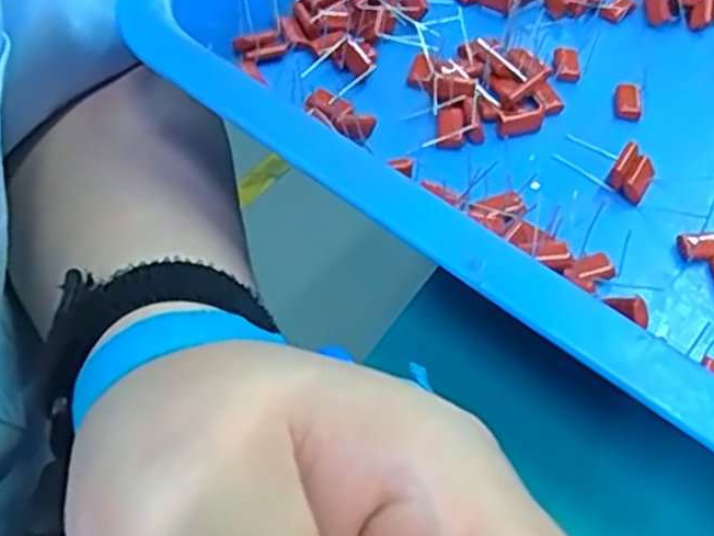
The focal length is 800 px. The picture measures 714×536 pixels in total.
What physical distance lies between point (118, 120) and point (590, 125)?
16.6 centimetres

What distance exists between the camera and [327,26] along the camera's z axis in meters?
0.298

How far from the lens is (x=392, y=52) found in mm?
291

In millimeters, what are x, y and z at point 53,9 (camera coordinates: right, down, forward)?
(-92, -78, 239)

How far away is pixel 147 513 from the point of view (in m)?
0.115

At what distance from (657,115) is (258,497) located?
222 millimetres

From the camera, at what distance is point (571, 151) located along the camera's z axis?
26.7cm

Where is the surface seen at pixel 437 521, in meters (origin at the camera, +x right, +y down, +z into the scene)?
(0.011, 0.035, 0.115)

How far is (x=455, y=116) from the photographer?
27.3cm

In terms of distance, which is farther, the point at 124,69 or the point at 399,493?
the point at 124,69

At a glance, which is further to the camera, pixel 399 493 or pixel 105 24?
pixel 105 24

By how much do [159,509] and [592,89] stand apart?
22.9 cm

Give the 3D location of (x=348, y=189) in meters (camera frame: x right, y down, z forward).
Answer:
(-0.002, -0.020, 0.205)

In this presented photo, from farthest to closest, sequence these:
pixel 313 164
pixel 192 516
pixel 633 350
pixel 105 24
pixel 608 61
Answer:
pixel 608 61 → pixel 105 24 → pixel 313 164 → pixel 633 350 → pixel 192 516

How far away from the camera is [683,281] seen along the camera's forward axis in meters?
0.239

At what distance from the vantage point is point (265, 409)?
12.6 centimetres

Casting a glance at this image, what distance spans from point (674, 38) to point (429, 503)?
261mm

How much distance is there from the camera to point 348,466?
12.1cm

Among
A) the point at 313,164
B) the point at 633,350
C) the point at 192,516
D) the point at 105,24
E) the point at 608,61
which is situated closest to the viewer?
the point at 192,516

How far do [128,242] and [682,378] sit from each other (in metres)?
0.154

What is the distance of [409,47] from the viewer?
291 mm

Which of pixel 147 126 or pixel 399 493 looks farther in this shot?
pixel 147 126

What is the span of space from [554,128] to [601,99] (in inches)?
0.95
